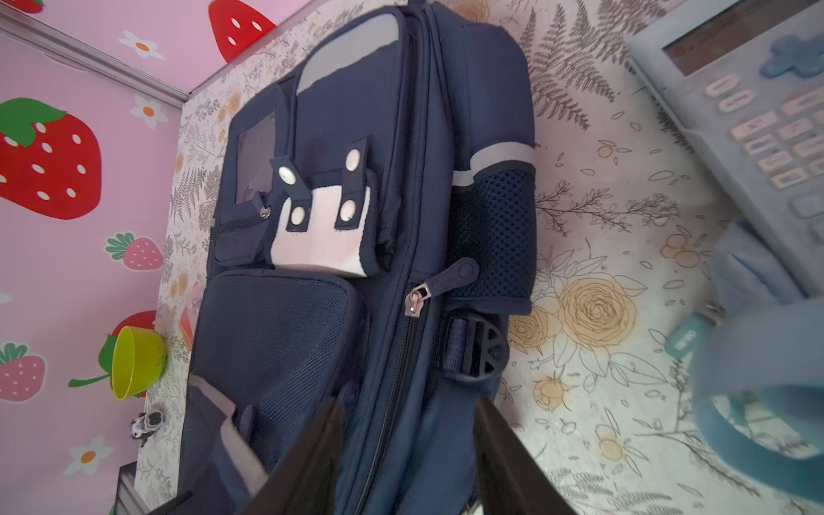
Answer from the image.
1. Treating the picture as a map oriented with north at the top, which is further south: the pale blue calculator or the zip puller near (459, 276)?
the zip puller
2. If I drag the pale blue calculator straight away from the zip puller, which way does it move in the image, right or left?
right
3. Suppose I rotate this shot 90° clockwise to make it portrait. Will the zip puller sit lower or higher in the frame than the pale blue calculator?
higher
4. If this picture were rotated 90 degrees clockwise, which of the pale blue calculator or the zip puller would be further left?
the zip puller
